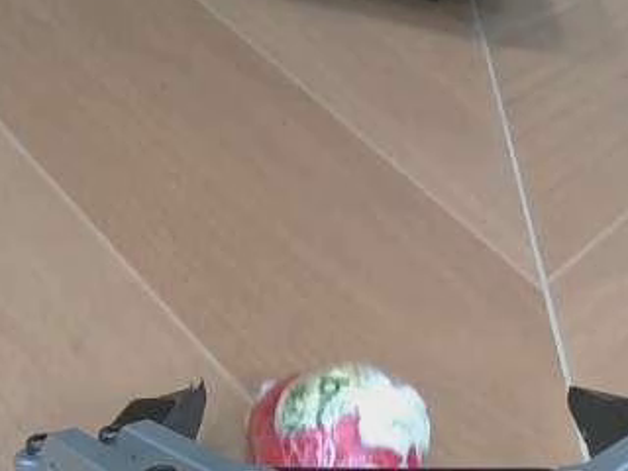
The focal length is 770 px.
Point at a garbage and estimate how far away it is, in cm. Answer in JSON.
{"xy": [338, 418], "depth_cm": 21.2}
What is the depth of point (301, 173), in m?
0.35
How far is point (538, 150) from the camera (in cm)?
41.6
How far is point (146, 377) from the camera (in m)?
0.26
